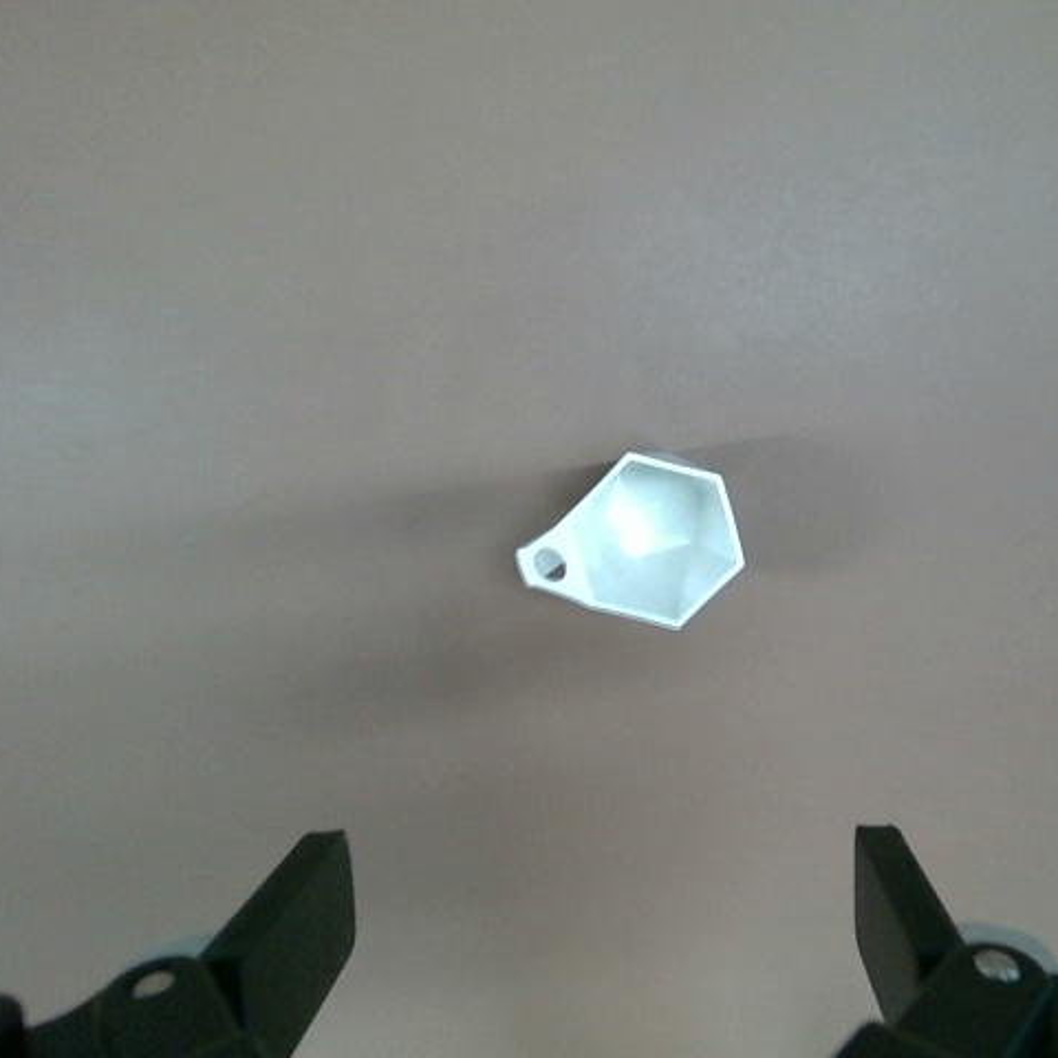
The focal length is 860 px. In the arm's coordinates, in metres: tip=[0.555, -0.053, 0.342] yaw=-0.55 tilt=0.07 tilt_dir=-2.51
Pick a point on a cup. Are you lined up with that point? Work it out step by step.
Cup: pixel (651, 543)
Going straight down, the gripper lands at: (649, 536)
Offset right in the picture ≈ 0.001 m
Offset up in the picture ≈ -0.003 m
Picture right, in the arm's axes = (cos(yaw), sin(yaw)) = (cos(-0.55), sin(-0.55)) = (0.853, -0.523)
Picture up, in the arm's axes = (-sin(yaw), cos(yaw)) = (0.523, 0.853)
Move = offset right × picture right + offset up × picture up = 0.001 × (0.853, -0.523) + (-0.003) × (0.523, 0.853) = (-0.001, -0.003) m
Goal = tip + move = (0.555, -0.053) + (-0.001, -0.003) = (0.554, -0.056) m
Distance to move = √((-0.001)² + (-0.003)²) = 0.003 m
Lined up (within 0.02 m)? 0.003 < 0.02, so yes
